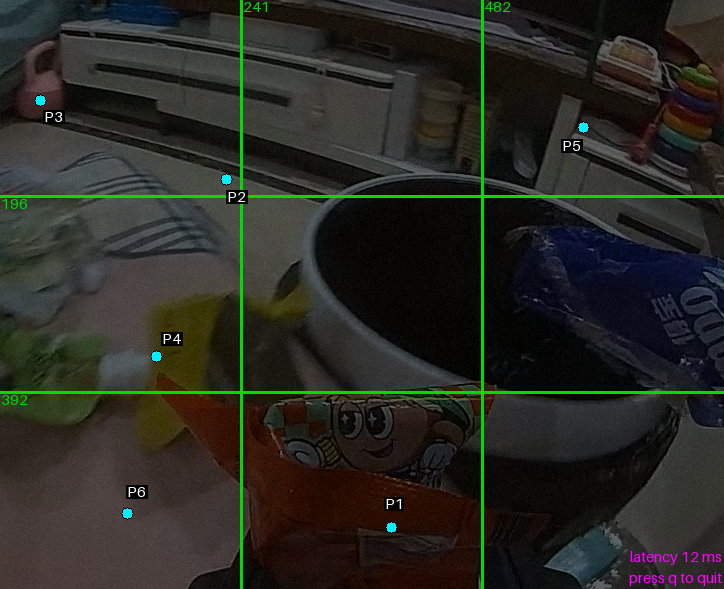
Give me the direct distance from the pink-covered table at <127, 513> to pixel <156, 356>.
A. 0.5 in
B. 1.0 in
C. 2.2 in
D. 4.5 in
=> C
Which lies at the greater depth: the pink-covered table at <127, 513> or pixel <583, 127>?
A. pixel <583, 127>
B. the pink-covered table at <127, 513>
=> A
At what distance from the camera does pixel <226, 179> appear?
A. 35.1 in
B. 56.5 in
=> B
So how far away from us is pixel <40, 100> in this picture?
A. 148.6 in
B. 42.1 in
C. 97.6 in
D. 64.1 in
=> D
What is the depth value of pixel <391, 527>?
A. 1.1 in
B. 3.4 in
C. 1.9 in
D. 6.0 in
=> B
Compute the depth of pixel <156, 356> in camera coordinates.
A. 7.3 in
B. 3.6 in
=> A
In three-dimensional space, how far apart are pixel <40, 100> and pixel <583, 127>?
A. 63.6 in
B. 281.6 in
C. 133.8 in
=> A
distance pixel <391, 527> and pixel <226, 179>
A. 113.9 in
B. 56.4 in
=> B
